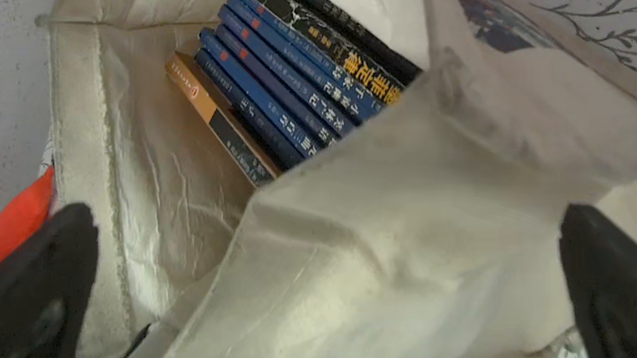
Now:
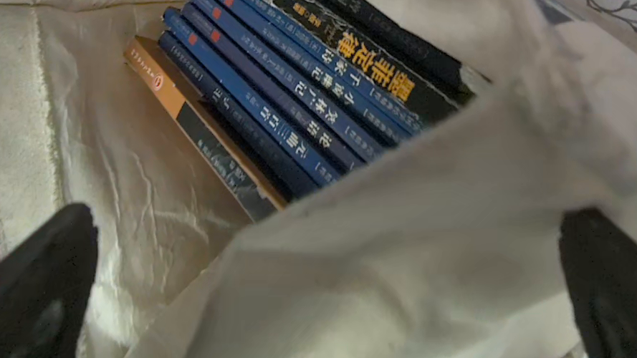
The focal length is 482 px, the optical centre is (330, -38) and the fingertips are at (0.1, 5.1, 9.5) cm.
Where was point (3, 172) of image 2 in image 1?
[69, 161]
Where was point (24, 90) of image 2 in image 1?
[87, 94]
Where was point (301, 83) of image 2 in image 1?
[314, 95]
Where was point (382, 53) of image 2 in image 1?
[380, 70]
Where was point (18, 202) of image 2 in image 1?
[80, 187]
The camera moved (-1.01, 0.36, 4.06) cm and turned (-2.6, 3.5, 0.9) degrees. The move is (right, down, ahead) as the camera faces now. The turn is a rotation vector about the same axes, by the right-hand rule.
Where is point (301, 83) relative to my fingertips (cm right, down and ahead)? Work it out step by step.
Same point in image 1: (314, 95)
Lens distortion: small
Without the rotation = (314, 95) rotated by (2.6, -3.5, -0.9) degrees = (287, 73)
Shift in x = 287 − 301 = -14 px
Pixels from centre = 287 − 330 = -43 px
Depth = (focal length × move right − pixels from centre × move ahead) ÷ shift = (482 × (-1.01) − (-43) × 4.06) ÷ (-14) = (-486.82 − (-174.58)) ÷ (-14) = -312.24 ÷ (-14) = 22.3 cm
Right of the camera ≈ -1.4 cm
Down from the camera ≈ 5.2 cm
Offset = (right, down, depth) − fingertips = (-1.4, 5.2, 22.3) − (0.1, 5.1, 9.5) = (-1.5, 0.1, 12.8) cm
Between the fingers? no
